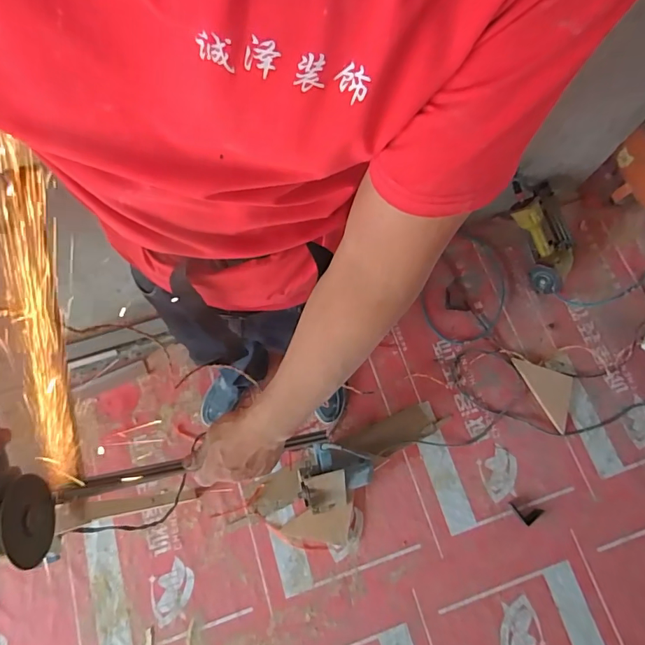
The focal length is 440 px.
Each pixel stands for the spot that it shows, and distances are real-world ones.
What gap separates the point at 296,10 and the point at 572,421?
153.2 cm

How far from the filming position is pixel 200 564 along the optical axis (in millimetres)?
1247

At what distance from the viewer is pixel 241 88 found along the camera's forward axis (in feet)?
0.730

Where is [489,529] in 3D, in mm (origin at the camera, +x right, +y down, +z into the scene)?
(482, 597, 1284)

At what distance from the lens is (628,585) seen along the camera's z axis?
1228 millimetres

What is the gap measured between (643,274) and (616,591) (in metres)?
1.052

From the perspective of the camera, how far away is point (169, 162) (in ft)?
0.979

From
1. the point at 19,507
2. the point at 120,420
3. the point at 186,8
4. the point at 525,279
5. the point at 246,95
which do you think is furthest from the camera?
the point at 525,279

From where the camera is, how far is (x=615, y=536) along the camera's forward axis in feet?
4.157

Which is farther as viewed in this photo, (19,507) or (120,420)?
(120,420)

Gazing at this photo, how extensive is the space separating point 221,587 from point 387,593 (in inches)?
18.04

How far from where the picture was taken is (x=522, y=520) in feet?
4.237

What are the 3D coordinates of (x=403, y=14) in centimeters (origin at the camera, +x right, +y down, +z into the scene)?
(3.3, -12.4, 17.9)

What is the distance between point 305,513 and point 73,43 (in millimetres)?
1277

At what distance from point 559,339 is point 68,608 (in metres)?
1.668

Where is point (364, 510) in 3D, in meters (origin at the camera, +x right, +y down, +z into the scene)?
(0.122, 0.549, 1.301)

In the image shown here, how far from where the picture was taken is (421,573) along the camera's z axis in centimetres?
124.0

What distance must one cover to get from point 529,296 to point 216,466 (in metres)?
1.376

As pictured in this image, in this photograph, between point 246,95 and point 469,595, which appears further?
point 469,595

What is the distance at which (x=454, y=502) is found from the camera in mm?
1321

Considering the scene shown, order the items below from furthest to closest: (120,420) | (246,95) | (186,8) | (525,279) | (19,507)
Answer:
(525,279), (120,420), (19,507), (246,95), (186,8)

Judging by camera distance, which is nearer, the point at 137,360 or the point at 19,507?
the point at 19,507

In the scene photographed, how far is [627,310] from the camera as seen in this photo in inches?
61.54
